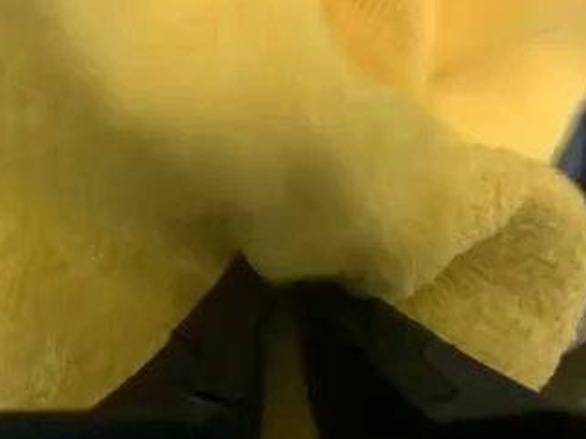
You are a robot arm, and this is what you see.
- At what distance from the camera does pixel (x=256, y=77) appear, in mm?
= 96
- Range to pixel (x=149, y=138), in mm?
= 95
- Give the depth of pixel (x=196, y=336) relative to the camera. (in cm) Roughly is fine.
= 7
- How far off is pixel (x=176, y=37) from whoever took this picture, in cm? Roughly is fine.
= 10
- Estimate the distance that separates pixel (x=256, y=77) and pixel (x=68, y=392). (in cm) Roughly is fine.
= 6
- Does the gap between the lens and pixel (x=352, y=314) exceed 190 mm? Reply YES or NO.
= NO
